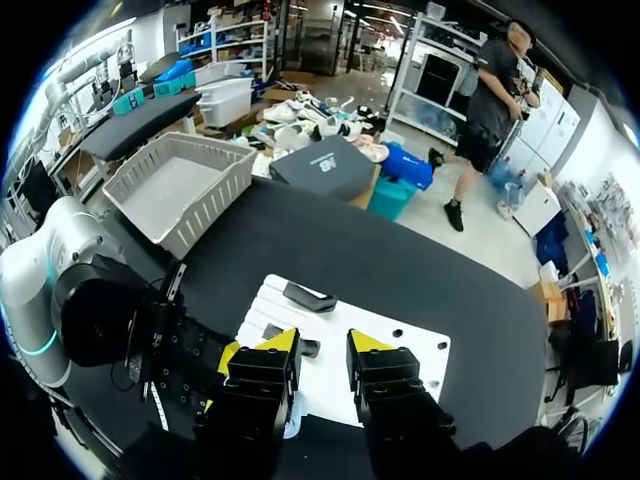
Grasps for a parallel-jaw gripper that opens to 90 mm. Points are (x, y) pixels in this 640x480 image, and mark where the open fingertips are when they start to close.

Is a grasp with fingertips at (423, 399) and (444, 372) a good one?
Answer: Yes

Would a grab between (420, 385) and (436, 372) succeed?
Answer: No

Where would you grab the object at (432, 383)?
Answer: [[427, 392], [439, 375]]

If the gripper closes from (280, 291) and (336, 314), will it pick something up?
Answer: Yes

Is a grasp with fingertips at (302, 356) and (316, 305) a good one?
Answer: No

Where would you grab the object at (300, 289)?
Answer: [[302, 316], [314, 288]]

